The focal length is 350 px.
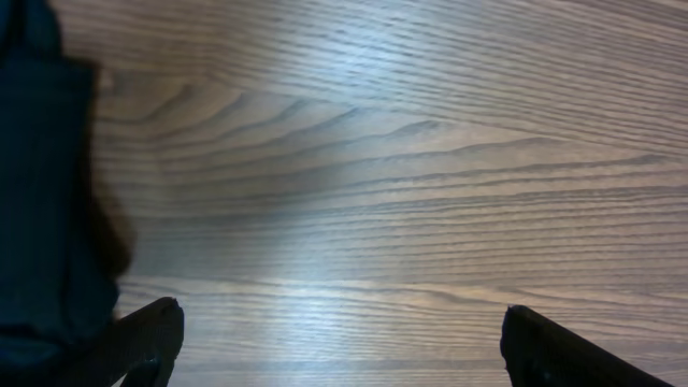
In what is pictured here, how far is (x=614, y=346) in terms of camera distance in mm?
325

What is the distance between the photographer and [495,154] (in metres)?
0.236

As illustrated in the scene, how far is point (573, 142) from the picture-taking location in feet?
0.798

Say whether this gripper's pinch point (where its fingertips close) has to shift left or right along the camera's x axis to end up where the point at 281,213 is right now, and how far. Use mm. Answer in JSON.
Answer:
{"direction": "left", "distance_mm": 40}

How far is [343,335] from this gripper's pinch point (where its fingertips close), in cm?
18.5

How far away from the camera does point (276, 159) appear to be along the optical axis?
0.695 ft

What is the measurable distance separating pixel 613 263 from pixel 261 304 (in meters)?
0.287

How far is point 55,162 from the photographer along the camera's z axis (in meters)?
0.174

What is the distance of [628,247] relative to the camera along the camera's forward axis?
286mm

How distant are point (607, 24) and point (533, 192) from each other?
0.116m

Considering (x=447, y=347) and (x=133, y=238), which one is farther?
(x=447, y=347)

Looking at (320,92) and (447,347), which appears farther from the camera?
(447,347)

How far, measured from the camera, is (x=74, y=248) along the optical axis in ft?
0.596

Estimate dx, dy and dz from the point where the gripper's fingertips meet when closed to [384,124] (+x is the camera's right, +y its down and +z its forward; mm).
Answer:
(25, -77, 121)

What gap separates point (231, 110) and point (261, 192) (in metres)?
0.052

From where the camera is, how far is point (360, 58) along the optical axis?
0.201m

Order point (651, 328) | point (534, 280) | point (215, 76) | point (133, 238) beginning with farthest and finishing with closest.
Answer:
point (651, 328) > point (534, 280) > point (133, 238) > point (215, 76)

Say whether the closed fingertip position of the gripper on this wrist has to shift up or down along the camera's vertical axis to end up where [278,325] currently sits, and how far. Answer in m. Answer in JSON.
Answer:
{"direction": "down", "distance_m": 0.061}

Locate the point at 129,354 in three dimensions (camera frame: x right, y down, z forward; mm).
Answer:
(-45, 34, 73)

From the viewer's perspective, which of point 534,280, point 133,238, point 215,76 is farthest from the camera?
point 534,280

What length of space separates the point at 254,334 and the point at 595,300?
287mm

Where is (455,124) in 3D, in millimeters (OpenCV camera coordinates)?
(71, -45, 224)

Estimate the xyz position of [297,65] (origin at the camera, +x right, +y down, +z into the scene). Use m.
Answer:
(-0.027, -0.073, 0.196)

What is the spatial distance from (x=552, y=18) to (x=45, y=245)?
0.311m

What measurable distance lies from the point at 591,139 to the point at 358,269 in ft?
0.621

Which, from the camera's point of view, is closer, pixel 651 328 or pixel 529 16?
pixel 529 16

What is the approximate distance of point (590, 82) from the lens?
230mm
